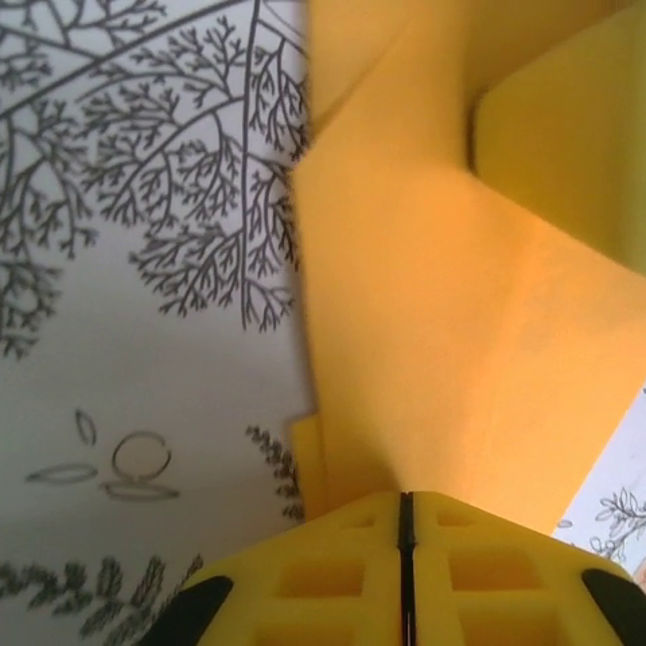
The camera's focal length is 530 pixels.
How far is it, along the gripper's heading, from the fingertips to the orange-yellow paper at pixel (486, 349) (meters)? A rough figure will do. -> 0.02
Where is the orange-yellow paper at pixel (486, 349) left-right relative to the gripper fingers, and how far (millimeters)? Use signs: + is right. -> +16
